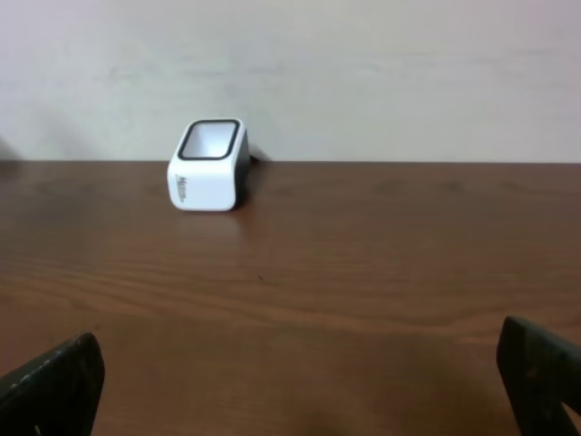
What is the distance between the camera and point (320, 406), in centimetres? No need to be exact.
27 centimetres
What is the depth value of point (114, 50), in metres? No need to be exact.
0.60 metres
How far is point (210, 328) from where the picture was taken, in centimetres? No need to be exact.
33 centimetres
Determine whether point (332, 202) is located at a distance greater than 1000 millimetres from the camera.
no
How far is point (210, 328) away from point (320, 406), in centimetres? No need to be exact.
12 centimetres
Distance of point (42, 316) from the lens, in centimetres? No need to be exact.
36 centimetres
